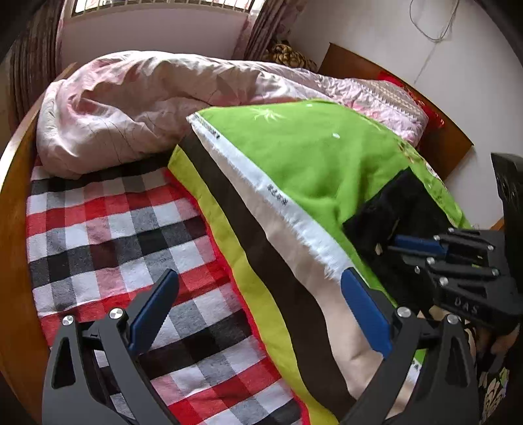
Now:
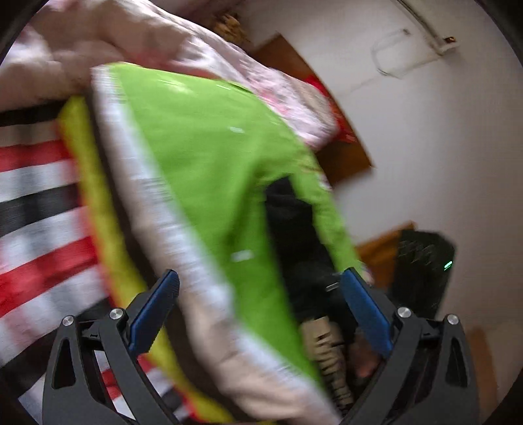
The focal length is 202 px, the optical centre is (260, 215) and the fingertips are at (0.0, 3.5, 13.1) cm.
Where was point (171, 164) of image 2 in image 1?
[283, 175]
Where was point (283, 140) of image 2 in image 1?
[381, 136]
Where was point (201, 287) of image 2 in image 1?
[336, 275]
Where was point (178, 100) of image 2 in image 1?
[271, 124]
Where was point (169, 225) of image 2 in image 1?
[299, 222]
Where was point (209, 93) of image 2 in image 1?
[296, 112]
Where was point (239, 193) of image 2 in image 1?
[356, 189]
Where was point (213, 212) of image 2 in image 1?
[335, 208]
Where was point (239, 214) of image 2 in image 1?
[361, 208]
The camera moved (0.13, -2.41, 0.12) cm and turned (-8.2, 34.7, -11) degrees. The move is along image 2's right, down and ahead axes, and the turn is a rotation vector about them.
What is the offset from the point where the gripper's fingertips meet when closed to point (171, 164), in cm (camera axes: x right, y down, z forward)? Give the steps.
Same point in image 1: (283, 175)
Lens distortion: too large to triangulate
Depth ≈ 16.0 cm
Right of the camera ≈ -7.7 cm
Down from the camera ≈ -4.4 cm
From the fingertips = (right, down, depth) − fingertips = (-7.7, -4.4, 16.0) − (0.0, 3.5, 13.1) = (-7.7, -7.9, 2.9) cm
Is that point where the fingertips would close? no
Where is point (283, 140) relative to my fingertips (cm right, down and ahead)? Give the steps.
Same point in image 1: (381, 136)
Lens distortion: too large to triangulate
Depth ≈ 32.9 cm
Right of the camera ≈ 4.0 cm
Down from the camera ≈ -13.0 cm
From the fingertips = (right, down, depth) − fingertips = (4.0, -13.0, 32.9) − (0.0, 3.5, 13.1) = (4.0, -16.5, 19.8) cm
Is that point where the fingertips would close? no
